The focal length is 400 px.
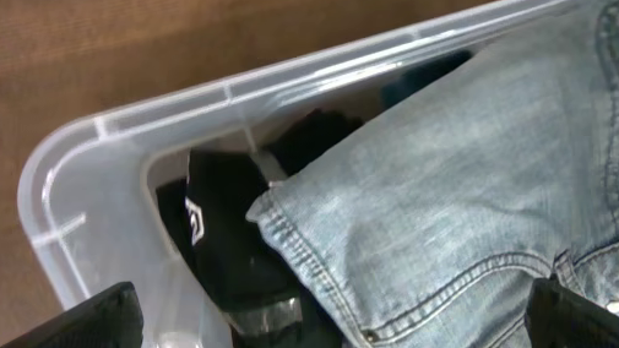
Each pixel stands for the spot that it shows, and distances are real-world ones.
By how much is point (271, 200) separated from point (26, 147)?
0.166 m

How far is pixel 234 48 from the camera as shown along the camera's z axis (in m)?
0.272

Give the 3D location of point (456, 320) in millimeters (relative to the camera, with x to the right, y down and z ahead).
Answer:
(76, 75, 202)

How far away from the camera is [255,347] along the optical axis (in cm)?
21.7

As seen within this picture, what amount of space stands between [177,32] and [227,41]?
1.26 inches

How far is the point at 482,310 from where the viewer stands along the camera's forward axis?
0.675 feet

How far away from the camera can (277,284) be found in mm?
207

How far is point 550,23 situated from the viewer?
212 millimetres

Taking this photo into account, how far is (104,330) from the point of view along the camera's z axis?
3.36 inches

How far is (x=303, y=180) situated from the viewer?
18.7 cm

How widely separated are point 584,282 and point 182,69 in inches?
11.16

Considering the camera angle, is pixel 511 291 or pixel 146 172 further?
pixel 146 172

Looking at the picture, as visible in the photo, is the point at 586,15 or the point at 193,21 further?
the point at 193,21

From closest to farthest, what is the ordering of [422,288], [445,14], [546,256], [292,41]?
[422,288] < [546,256] < [292,41] < [445,14]

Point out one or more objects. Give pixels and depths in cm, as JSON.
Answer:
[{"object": "light jeans", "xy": [520, 173], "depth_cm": 20.9}, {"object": "black garment", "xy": [238, 245], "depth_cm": 20.4}]

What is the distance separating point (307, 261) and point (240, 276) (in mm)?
37

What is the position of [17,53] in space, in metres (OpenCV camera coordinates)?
(-0.170, -0.071, 0.241)

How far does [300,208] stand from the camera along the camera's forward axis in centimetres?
18.7
